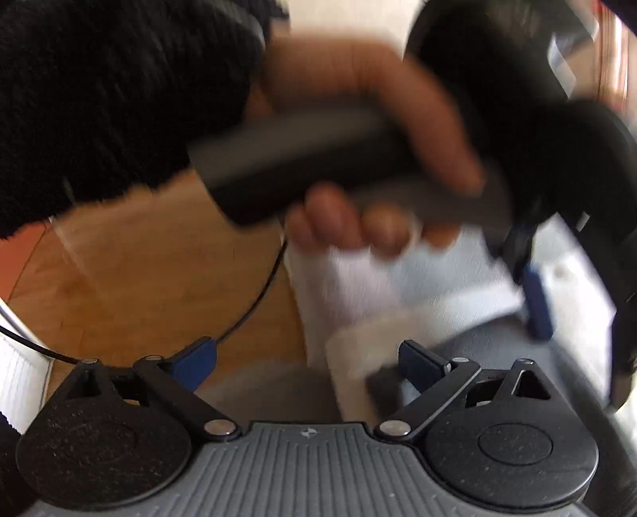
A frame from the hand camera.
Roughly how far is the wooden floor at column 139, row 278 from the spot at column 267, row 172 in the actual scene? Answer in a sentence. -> The straight-line distance between the wooden floor at column 139, row 278 and the spot at column 267, row 172 is 116.7 cm.
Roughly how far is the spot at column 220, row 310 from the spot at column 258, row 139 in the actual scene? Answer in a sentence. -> The straight-line distance between the spot at column 220, row 310 and the spot at column 258, row 139 is 87.9 cm.
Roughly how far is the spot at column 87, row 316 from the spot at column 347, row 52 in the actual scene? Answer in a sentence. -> The straight-line distance between the spot at column 87, row 316 and the spot at column 347, row 52 is 129.0 cm.
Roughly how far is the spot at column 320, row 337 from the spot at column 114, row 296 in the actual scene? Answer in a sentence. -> The straight-line distance between the spot at column 320, row 337 and the spot at column 114, row 296 is 112.8 cm.
